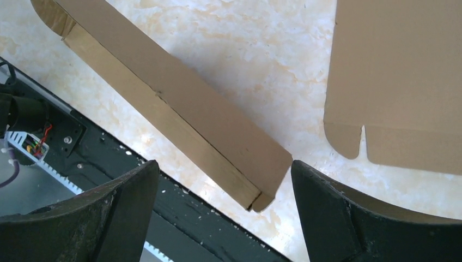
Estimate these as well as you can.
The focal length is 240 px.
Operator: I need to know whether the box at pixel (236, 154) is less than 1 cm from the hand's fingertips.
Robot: no
